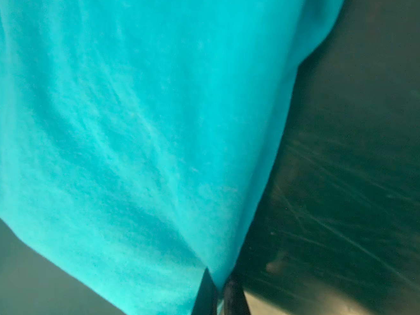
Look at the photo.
I want to know the distance between the gripper fingertips and the teal t-shirt @ column 121, row 106. Give it in inches. Round it.
=> 3 inches.
